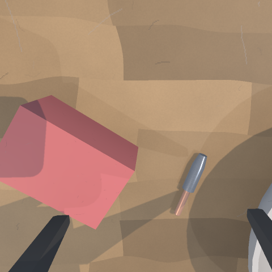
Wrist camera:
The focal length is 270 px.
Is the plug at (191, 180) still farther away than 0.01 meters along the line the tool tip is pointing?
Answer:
Yep.
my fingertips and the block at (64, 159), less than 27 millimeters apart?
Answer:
Nope.
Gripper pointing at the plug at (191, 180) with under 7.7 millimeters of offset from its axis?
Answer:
Nope.
